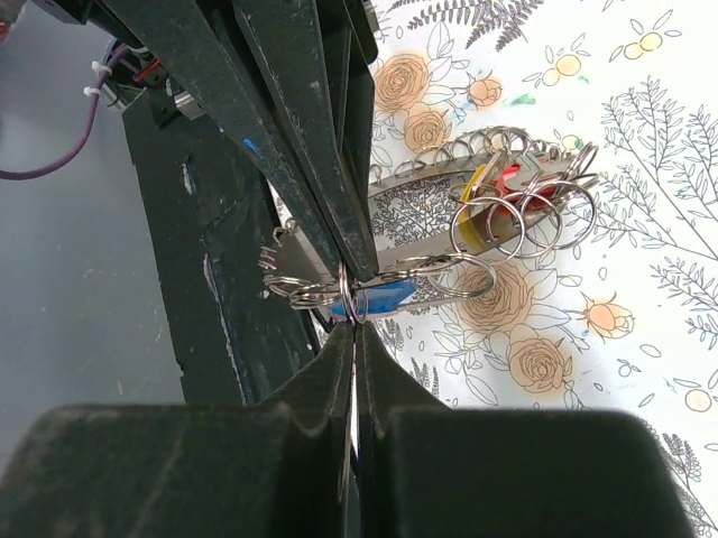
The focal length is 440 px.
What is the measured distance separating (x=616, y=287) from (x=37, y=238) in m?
0.540

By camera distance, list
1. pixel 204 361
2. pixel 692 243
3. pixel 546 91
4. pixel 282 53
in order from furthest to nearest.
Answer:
pixel 204 361 → pixel 546 91 → pixel 692 243 → pixel 282 53

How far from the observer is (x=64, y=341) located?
41.8cm

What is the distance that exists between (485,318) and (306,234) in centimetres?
13.7

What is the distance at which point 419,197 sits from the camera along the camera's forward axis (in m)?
0.260

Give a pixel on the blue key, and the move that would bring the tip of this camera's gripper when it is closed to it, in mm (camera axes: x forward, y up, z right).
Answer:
(383, 299), offset (7, 10, 10)

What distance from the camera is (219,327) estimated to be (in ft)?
1.051

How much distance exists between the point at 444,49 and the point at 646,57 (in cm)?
10.8

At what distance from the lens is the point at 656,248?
0.654 feet

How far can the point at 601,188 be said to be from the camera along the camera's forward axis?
21.4 centimetres

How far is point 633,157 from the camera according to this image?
0.209 m

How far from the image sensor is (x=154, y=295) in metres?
0.361

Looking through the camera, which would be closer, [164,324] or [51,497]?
[51,497]

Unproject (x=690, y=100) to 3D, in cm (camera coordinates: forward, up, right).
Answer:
(20.1, 8.0, 15.3)

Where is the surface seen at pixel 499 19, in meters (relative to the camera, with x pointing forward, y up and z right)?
(0.252, 0.147, 0.081)

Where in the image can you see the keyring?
[482, 141]

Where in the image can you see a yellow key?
(463, 218)

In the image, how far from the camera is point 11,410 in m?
0.448

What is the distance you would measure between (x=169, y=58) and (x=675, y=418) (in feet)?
0.752

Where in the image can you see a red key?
[507, 179]
